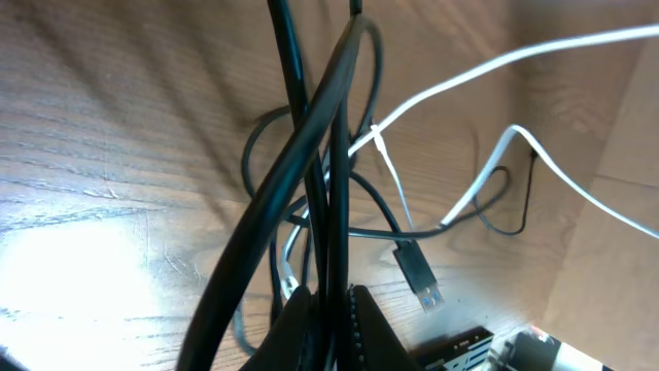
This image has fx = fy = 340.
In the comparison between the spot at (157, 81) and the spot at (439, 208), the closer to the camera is the spot at (157, 81).
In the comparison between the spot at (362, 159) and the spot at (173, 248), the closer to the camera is the spot at (173, 248).
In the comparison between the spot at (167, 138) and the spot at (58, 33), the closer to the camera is the spot at (58, 33).
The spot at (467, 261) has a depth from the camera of 0.486 meters.
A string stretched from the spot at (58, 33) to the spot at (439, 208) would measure 0.363 meters.
